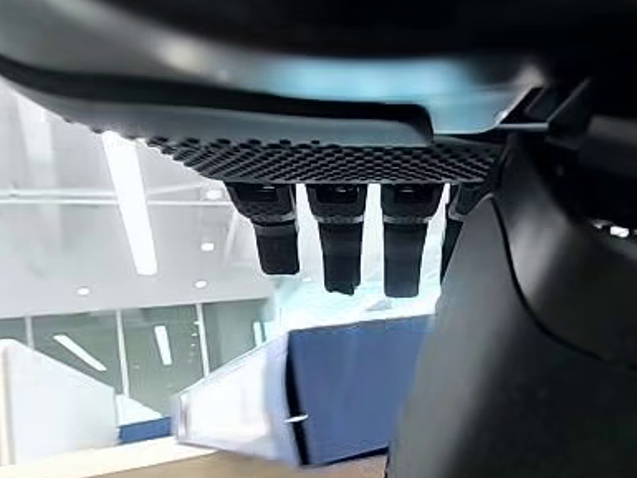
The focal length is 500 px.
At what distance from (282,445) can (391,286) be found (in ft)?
0.192

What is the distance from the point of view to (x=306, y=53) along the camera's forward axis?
0.164ft

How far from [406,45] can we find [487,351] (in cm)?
3.4

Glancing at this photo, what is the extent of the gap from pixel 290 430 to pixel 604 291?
119mm

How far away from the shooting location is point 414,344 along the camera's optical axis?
0.522 feet

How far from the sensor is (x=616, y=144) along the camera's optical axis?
0.154ft

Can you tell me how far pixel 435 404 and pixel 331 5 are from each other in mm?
49

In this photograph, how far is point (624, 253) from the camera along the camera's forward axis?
0.044 metres

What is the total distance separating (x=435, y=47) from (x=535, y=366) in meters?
0.034

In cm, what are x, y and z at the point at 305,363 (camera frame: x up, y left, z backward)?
(-3.8, 0.4, -15.1)

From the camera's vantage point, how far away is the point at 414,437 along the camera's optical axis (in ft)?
0.229

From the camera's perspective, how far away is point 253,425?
6.76 inches

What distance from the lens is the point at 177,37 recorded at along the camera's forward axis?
0.051 meters

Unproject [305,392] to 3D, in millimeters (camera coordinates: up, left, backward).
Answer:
(-46, 4, -148)

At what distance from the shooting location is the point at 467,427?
5.7 centimetres

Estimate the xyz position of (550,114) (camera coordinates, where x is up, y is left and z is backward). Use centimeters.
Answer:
(1.3, -2.5, -5.3)

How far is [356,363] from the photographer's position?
0.154 meters
